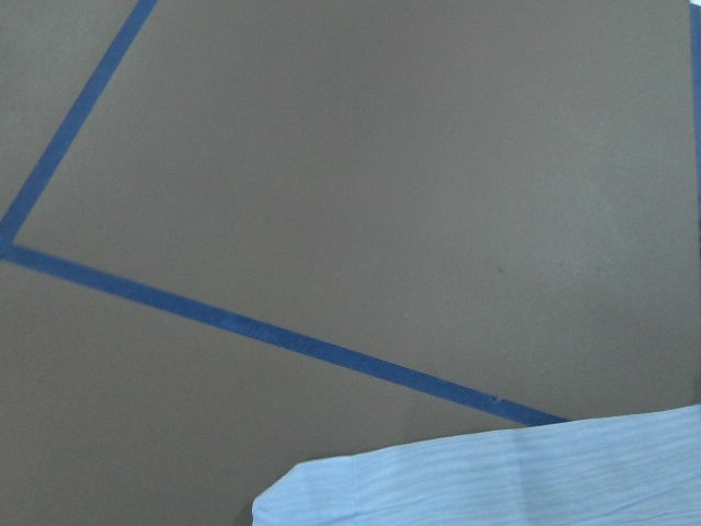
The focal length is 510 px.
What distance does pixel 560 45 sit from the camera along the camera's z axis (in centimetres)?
34.8

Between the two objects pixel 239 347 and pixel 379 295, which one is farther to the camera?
pixel 379 295

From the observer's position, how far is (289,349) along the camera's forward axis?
23.9 cm

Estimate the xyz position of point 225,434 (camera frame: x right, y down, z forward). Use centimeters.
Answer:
(-5.5, 7.3, 22.1)

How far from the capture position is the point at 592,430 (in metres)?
0.25

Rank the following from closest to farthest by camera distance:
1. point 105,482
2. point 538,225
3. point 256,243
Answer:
point 105,482 → point 256,243 → point 538,225

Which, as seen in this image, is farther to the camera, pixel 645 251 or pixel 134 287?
pixel 645 251

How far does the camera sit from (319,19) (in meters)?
0.32

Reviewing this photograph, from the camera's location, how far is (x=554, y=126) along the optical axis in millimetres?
321

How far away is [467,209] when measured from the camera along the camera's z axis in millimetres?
286

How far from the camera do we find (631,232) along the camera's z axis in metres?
0.30

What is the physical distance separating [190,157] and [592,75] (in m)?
0.27

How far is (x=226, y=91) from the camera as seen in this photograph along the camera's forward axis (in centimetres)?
28.4

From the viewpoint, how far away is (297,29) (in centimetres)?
31.0

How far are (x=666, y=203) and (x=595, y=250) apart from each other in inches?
2.65

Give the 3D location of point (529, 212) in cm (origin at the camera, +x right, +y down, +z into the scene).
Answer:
(10.3, -3.1, 29.4)

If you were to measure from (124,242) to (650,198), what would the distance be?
30.3cm

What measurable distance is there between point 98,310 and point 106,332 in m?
0.01

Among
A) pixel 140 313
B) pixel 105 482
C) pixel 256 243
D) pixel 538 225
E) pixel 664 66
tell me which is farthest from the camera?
pixel 664 66

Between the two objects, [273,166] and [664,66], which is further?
[664,66]

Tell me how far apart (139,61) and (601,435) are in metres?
0.31

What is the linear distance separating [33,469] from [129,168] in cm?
14.3

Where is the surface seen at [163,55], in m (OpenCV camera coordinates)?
(-0.105, -0.118, 0.285)
